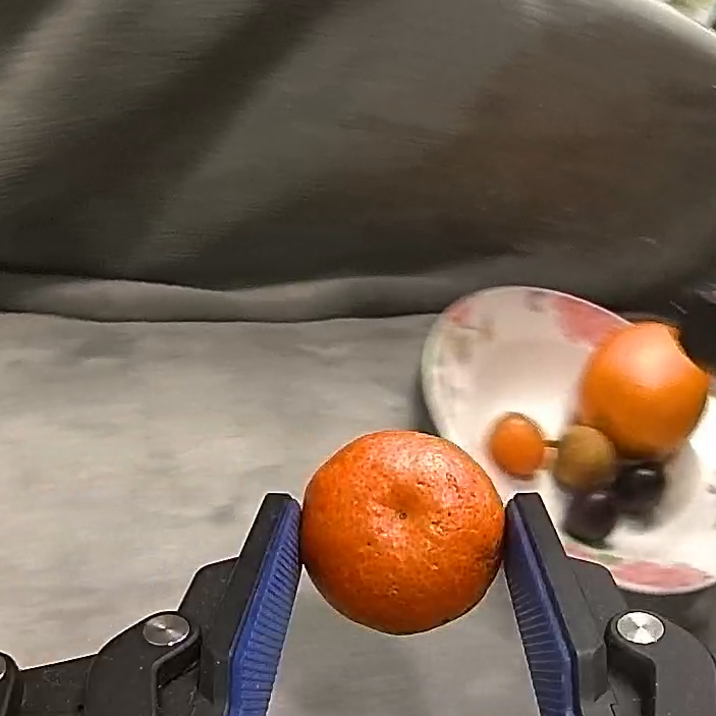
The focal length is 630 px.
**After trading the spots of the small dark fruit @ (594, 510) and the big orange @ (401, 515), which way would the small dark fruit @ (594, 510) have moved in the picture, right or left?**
Left.

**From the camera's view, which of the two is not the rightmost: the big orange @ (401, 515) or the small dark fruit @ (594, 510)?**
The big orange.

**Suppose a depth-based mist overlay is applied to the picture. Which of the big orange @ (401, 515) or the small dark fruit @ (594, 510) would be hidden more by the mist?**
The small dark fruit.

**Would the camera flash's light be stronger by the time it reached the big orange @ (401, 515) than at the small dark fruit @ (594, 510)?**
Yes.

